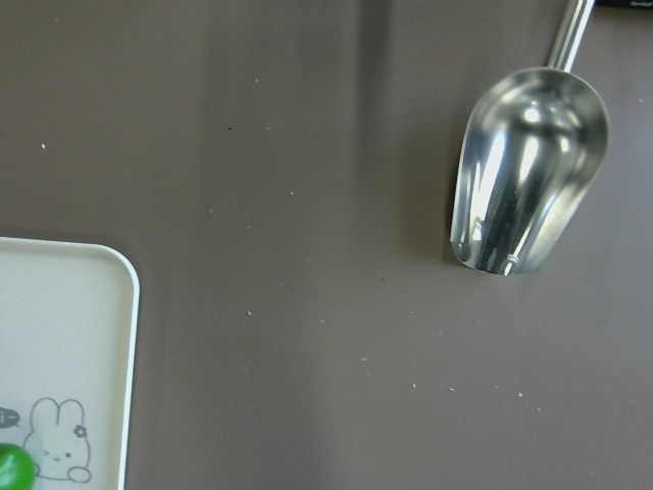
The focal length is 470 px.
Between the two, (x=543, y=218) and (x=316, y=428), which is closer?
(x=543, y=218)

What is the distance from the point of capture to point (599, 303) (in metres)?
0.36

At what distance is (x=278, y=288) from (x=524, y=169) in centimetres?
20.2

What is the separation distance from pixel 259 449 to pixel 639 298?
1.028 feet

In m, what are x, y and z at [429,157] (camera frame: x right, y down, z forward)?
(0.079, -0.067, 0.368)

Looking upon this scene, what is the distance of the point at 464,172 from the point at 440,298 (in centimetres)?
9.8

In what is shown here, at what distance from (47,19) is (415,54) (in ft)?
0.97

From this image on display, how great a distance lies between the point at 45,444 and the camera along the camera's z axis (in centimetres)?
36.6

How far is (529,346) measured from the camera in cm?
36.1

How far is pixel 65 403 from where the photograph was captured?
36.6cm

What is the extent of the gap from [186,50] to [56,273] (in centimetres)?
20.3

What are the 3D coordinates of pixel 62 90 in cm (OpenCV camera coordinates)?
(-21.2, -12.2, 37.6)

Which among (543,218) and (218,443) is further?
(218,443)

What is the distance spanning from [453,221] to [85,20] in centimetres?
33.1

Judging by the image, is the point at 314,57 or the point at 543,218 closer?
the point at 543,218

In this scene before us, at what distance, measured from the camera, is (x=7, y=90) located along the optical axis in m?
0.38

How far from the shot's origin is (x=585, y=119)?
1.072 ft

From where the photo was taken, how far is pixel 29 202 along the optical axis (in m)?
0.37

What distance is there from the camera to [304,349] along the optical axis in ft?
1.20

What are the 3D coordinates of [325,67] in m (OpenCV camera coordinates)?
(-0.001, -0.138, 0.371)

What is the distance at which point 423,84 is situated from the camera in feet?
1.21
